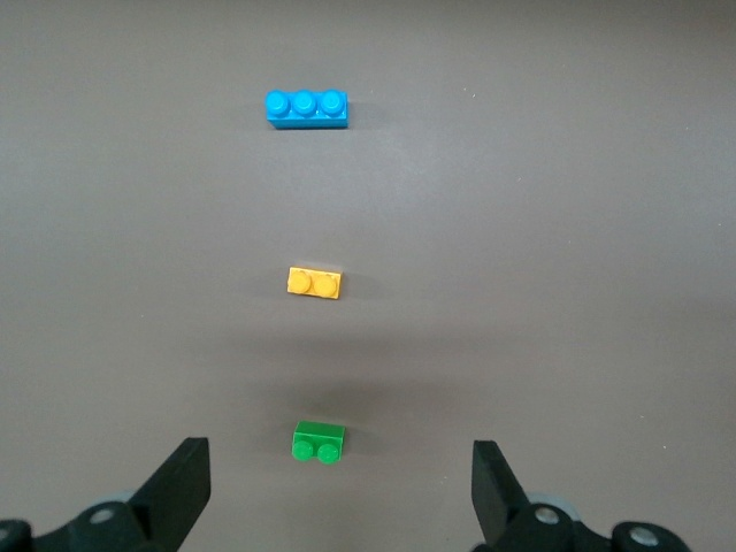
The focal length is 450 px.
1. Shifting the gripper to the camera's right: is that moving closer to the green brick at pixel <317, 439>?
no
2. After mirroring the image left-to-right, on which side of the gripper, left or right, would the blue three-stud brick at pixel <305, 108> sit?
right
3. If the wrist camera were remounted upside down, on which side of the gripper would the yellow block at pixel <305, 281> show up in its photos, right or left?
right
